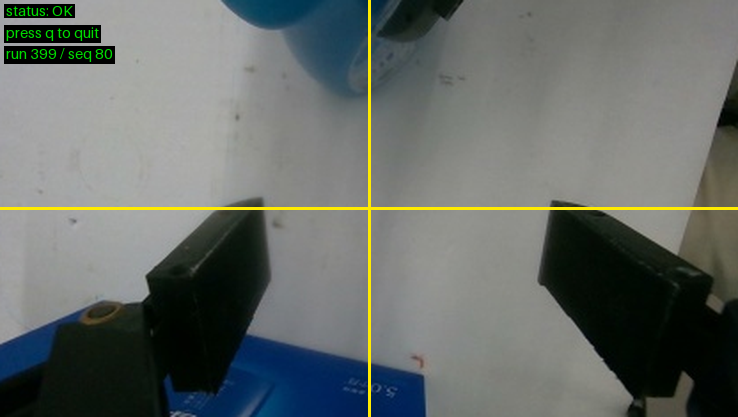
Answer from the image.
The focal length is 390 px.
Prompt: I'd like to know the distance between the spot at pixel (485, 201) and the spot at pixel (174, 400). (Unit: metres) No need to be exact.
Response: I get 0.21 metres.

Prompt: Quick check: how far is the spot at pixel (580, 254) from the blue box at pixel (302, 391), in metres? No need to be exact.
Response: My estimate is 0.19 metres.

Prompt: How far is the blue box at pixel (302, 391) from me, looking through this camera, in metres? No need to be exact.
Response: Depth: 0.22 metres.

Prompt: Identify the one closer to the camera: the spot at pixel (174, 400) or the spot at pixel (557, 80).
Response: I'd say the spot at pixel (174, 400).

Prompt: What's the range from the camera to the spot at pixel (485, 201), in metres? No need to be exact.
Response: 0.24 metres or so.

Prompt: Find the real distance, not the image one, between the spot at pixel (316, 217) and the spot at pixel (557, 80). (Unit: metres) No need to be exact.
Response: They're about 0.17 metres apart.

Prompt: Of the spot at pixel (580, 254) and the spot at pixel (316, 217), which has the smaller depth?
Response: The spot at pixel (580, 254).

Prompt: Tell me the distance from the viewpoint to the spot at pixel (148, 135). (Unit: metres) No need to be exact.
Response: Estimated at 0.26 metres.

